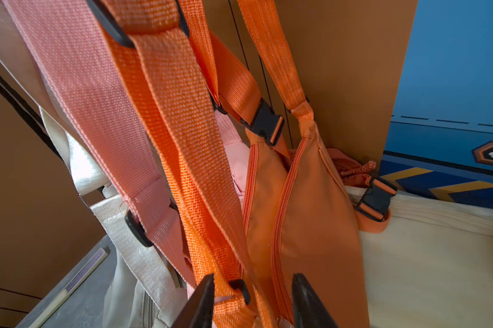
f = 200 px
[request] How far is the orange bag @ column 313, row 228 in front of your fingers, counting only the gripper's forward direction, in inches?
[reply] about 6.6in
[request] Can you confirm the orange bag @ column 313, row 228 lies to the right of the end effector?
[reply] yes
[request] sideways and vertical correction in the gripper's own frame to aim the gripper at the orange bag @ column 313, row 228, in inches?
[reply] 3.5in right, 4.5in down
